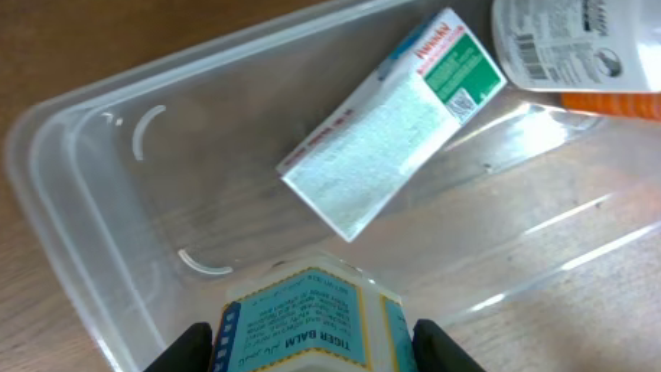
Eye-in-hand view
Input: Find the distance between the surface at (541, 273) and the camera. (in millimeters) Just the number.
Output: 326
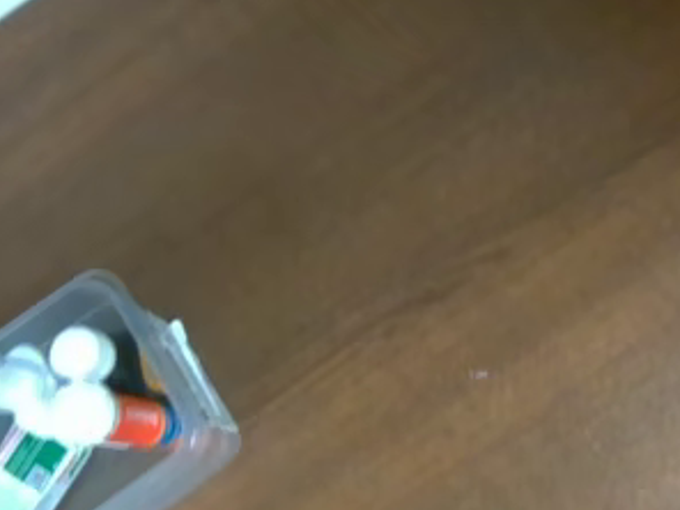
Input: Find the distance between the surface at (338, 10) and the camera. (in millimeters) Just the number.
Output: 601
